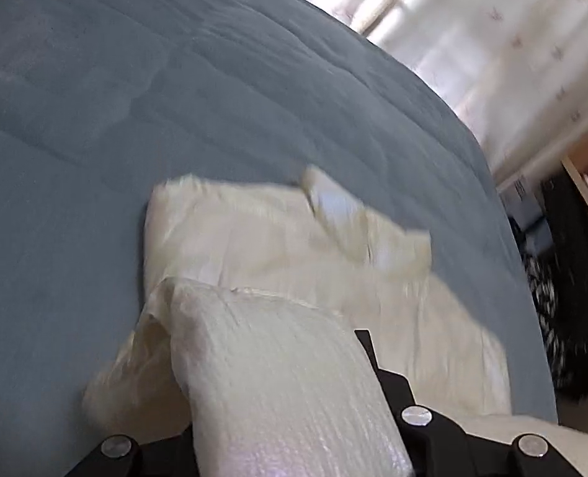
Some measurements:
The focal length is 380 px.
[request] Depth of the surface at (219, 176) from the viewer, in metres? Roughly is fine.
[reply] About 0.44 m from the camera.
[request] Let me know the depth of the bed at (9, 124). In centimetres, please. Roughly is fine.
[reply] Estimated at 30 cm.
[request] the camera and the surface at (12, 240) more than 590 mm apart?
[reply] Nope.
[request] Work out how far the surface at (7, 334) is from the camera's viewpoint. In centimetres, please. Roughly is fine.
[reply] Close to 22 cm.
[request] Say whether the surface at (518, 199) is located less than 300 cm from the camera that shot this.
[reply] Yep.
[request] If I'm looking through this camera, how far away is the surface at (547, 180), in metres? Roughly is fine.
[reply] 1.17 m or so.
